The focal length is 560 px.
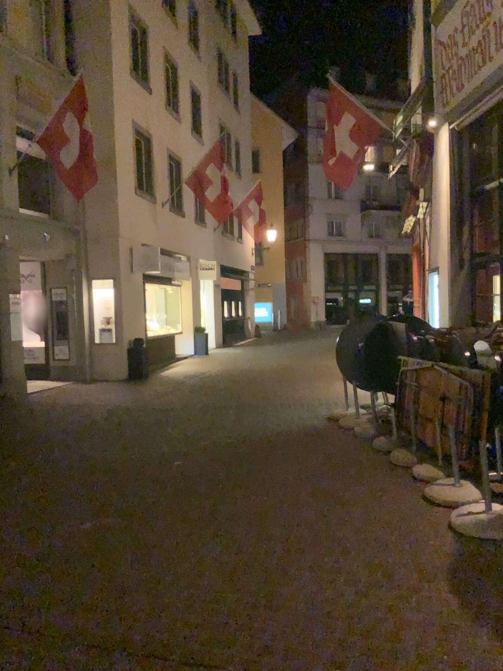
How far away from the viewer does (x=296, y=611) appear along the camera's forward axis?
9.09 feet

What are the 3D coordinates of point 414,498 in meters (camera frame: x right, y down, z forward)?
(1.20, 1.24, 4.09)

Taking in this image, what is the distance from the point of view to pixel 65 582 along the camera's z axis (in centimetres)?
332

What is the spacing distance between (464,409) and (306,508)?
1480mm

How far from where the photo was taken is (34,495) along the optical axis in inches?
194

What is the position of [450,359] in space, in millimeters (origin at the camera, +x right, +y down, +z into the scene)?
(1694, 262, 4734)

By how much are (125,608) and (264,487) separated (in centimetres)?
186

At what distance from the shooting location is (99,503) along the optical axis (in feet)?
15.0

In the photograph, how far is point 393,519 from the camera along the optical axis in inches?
148

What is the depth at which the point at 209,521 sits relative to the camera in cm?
401

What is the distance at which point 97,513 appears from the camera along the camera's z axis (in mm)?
4367

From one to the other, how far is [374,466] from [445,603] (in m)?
2.20

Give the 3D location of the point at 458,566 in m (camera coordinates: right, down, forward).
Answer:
(1.13, 1.29, 3.04)

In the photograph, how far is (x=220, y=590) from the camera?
3.04 m

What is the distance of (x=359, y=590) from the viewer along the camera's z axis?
2.90 m
